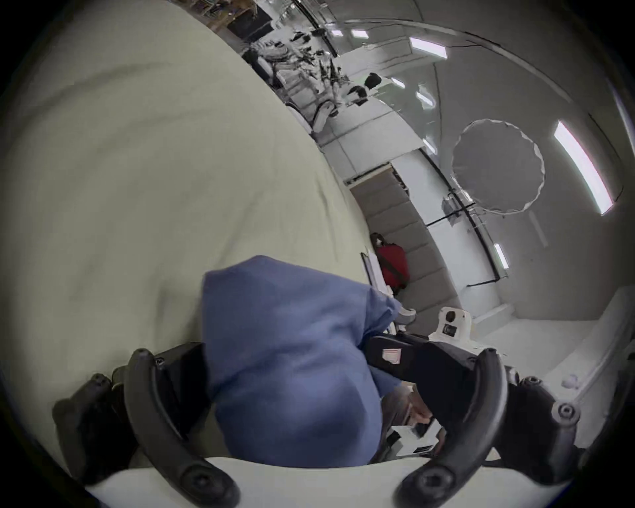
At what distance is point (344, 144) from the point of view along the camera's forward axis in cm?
292.2

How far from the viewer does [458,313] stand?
7.68 inches

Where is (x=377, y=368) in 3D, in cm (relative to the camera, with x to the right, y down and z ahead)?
(6.4, 12.2, 17.1)

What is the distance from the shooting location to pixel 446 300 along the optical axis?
31.36 inches

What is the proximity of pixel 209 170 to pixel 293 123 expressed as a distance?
0.66 metres

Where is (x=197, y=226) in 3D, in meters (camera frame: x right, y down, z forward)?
(-0.078, -0.018, 0.104)

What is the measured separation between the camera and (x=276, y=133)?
0.35 metres

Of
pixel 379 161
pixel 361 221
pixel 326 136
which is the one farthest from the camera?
pixel 326 136

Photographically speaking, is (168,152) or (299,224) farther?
(299,224)

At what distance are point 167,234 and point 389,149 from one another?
10.431 ft

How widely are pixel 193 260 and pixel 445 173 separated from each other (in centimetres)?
833.3

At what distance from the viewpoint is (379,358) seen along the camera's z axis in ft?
0.57

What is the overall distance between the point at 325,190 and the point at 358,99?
2.19m

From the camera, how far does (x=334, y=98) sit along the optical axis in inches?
68.54

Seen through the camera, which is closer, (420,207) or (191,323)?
(191,323)

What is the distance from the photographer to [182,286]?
0.08 meters

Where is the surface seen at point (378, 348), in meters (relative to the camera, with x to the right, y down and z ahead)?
(0.065, 0.100, 0.179)

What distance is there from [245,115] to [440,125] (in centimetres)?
928.2

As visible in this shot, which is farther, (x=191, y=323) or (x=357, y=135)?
(x=357, y=135)

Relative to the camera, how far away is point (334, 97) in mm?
1723

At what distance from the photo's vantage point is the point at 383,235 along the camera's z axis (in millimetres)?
1082

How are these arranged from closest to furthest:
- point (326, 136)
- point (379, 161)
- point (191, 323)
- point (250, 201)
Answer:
point (191, 323)
point (250, 201)
point (379, 161)
point (326, 136)

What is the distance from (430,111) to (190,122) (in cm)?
927.5
